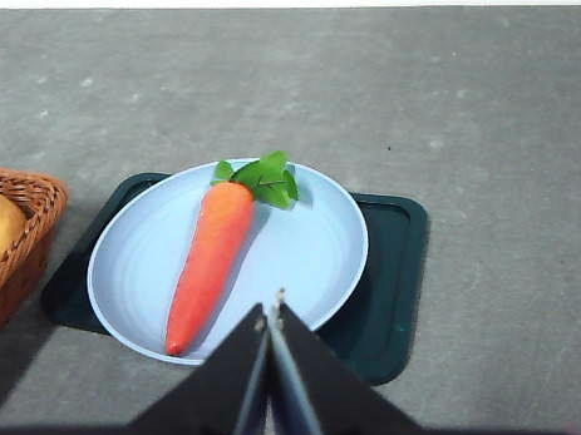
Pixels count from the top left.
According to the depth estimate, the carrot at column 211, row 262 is 38.2 centimeters from the camera.
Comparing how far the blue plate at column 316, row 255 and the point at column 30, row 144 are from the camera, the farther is the point at column 30, row 144.
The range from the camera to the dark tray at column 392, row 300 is 38.3 centimeters.
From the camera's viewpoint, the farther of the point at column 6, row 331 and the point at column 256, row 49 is the point at column 256, row 49.
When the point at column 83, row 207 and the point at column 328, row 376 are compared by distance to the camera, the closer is the point at column 328, row 376.
